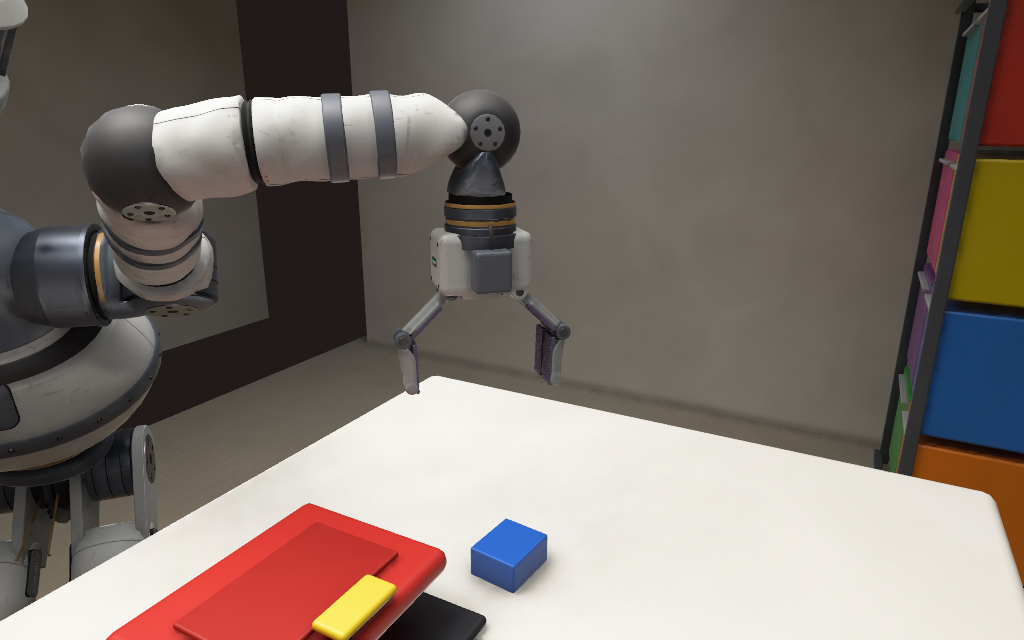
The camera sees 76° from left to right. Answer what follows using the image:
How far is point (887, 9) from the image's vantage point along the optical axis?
212.7cm

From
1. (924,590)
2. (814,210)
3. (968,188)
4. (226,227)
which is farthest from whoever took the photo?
(226,227)

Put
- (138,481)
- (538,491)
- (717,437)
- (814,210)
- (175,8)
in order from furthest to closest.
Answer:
(175,8)
(814,210)
(138,481)
(717,437)
(538,491)

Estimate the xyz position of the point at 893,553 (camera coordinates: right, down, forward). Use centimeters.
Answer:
(38.2, 23.4, 65.9)

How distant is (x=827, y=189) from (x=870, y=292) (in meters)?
0.40

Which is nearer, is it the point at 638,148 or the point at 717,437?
the point at 717,437

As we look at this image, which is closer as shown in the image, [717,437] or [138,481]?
[717,437]

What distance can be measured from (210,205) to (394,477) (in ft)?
10.63

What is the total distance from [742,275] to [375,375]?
5.574ft

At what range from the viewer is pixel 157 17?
3155 mm

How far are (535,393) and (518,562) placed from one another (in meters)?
2.33

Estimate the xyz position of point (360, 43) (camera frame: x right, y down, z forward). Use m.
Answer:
(-0.714, -1.303, 3.100)

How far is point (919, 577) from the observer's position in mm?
624

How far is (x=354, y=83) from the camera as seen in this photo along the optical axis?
3.17 metres

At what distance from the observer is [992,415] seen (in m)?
1.52

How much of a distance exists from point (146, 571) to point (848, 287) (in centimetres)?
238.5

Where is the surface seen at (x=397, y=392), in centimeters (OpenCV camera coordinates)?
(-50.9, 32.2, 292.5)

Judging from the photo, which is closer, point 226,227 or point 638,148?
point 638,148

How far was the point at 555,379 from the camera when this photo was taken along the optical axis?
62.2 centimetres

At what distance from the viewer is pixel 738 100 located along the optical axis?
2.40m

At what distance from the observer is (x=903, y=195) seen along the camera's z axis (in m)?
2.23

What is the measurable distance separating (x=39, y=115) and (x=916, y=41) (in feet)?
11.00

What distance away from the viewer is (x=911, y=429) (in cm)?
159.5
